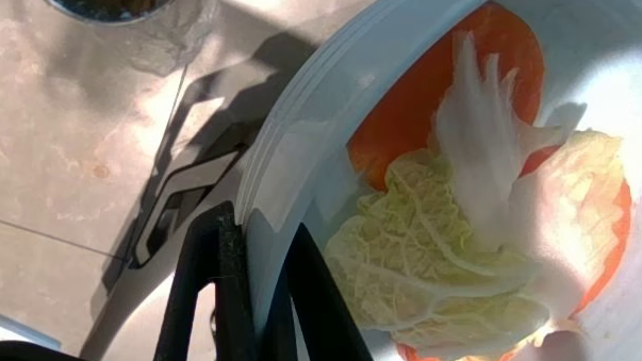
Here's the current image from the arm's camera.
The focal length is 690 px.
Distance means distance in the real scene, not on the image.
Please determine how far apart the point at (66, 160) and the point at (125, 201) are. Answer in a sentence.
A straight line from the point at (66, 160) to the point at (125, 201) would be 12 cm long.
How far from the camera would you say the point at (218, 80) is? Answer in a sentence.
The range from the camera to the point at (218, 80) is 103 cm.
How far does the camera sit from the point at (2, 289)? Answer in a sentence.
From the viewpoint of this photo, the point at (2, 289) is 114 cm away.
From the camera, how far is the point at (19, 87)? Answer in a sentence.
The picture puts the point at (19, 87) at a depth of 100 cm.
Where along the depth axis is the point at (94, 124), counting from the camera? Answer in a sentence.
The point at (94, 124) appears at a camera distance of 104 cm.
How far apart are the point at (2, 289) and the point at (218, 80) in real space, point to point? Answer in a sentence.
In the real scene, the point at (2, 289) and the point at (218, 80) are separated by 54 cm, point to point.
